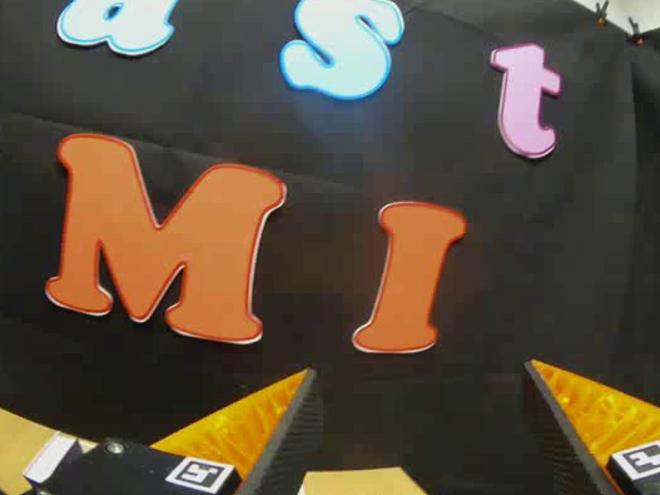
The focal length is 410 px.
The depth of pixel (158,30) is fifty-two centimetres.
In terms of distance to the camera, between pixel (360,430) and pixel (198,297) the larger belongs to pixel (360,430).
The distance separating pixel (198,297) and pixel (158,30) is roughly forty-eight centimetres.
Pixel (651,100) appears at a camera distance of seventy-one centimetres.
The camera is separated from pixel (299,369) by sixty-seven centimetres.
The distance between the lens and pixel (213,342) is sixty-four centimetres.
